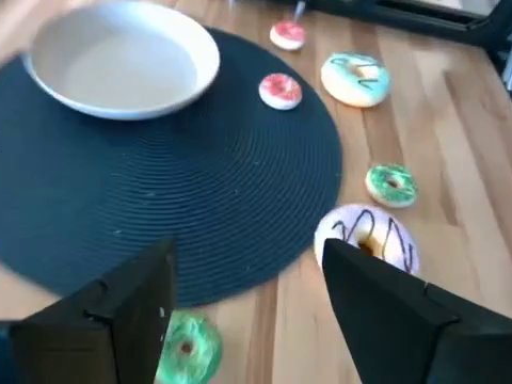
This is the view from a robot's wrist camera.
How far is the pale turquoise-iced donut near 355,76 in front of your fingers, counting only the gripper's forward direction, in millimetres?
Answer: ~342 mm
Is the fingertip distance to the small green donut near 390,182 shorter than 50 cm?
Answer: Yes
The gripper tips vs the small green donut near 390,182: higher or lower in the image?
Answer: Lower
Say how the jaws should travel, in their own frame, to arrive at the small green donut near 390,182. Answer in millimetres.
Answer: 150 mm right, 48 mm down, 226 mm forward
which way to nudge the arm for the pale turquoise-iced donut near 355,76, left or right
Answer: Right
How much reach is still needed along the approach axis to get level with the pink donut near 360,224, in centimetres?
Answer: ~16.4 cm
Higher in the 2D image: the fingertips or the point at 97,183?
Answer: The point at 97,183
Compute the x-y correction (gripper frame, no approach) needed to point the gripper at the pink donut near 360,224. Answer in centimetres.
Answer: 10.0 cm right, 6.4 cm down
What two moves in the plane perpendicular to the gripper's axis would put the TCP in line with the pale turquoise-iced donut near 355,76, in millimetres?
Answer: 144 mm right, 49 mm up
